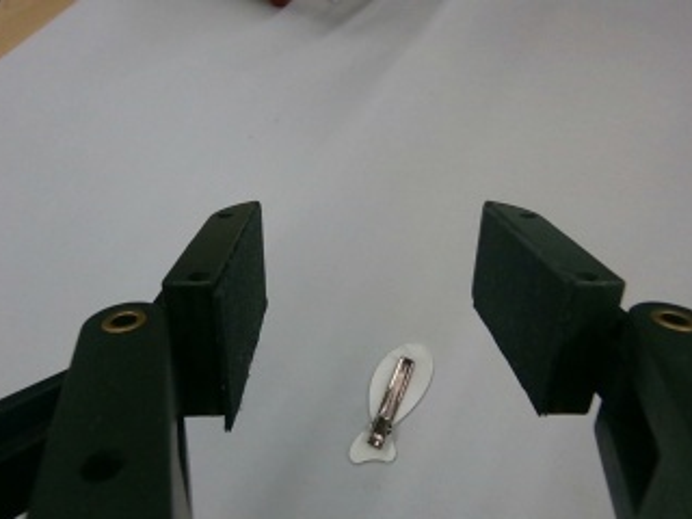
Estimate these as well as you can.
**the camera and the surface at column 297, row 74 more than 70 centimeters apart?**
Nope

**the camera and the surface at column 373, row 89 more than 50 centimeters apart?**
Nope

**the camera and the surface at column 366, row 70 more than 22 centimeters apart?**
Yep

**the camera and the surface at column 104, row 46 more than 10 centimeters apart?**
Yep

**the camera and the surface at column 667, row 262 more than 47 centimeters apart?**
Nope

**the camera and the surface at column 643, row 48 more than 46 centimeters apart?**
Nope

